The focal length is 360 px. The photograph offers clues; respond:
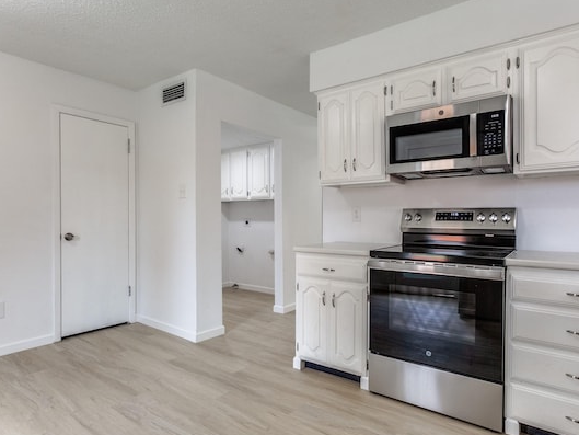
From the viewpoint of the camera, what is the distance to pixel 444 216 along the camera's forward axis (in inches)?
95.8

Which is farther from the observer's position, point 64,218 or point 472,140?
point 64,218

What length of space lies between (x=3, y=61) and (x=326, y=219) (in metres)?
3.00

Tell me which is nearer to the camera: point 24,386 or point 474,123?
point 474,123

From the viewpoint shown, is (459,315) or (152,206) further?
(152,206)

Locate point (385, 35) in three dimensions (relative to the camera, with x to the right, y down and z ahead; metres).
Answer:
(0.70, -1.31, 2.55)

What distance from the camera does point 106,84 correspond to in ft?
12.3

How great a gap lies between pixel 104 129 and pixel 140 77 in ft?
2.14

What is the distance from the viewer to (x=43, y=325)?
331 cm

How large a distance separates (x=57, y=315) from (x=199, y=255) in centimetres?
140

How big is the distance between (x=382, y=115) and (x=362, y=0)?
731 millimetres

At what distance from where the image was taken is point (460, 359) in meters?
1.92

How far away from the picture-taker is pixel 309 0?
2258 mm

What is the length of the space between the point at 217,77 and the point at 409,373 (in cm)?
302

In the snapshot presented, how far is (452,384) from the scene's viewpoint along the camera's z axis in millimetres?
1947

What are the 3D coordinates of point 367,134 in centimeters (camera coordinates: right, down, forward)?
(58, -61, 261)

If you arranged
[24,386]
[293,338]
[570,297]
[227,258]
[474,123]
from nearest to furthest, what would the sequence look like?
[570,297]
[474,123]
[24,386]
[293,338]
[227,258]

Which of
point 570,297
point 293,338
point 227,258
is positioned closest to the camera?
point 570,297

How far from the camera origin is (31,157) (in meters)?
3.25

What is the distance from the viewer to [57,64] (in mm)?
3304

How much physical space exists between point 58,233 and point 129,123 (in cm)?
133

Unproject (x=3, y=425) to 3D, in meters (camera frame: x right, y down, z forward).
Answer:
(-1.55, 1.14, 2.03)

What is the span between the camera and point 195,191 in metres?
3.33
